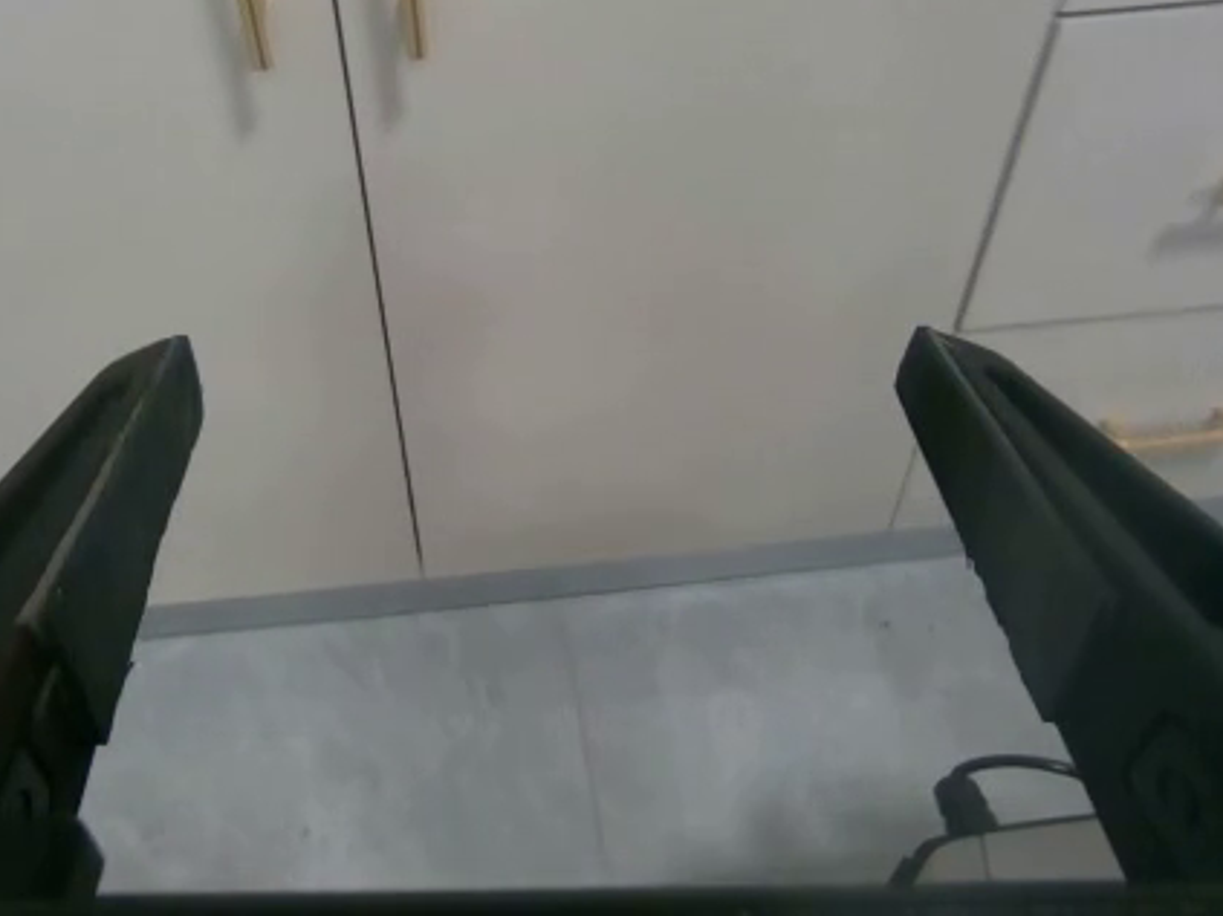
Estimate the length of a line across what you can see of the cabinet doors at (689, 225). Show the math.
Physical size ≈ 39.6 cm
Edge pixels: (374, 225), (981, 225)
Apparent size = 981 - 374 = 607 px
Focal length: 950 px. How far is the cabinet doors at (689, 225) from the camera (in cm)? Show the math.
Distance = focal length × physical size / apparent size = 950 × 39.6 / 607 = 62.0 cm
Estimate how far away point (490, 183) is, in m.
0.57
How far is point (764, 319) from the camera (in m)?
0.65
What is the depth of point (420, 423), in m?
0.68
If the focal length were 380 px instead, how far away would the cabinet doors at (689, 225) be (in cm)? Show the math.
Distance = focal length × physical size / apparent size = 380 × 39.6 / 607 = 24.8 cm
